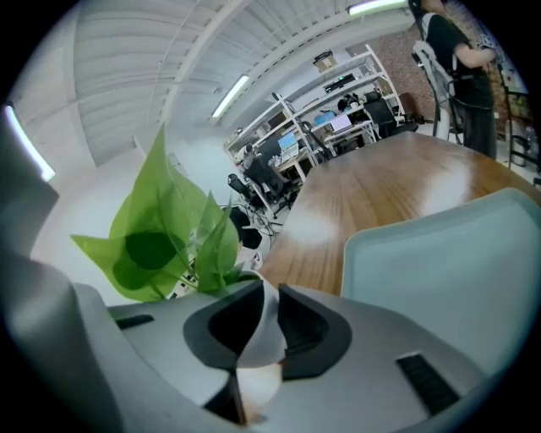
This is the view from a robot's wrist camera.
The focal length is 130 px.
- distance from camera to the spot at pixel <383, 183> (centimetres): 24.7
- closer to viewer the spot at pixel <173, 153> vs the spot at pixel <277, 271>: spot at pixel <277, 271>
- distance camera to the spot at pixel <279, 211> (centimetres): 236.7
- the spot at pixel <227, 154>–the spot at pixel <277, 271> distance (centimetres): 359.4
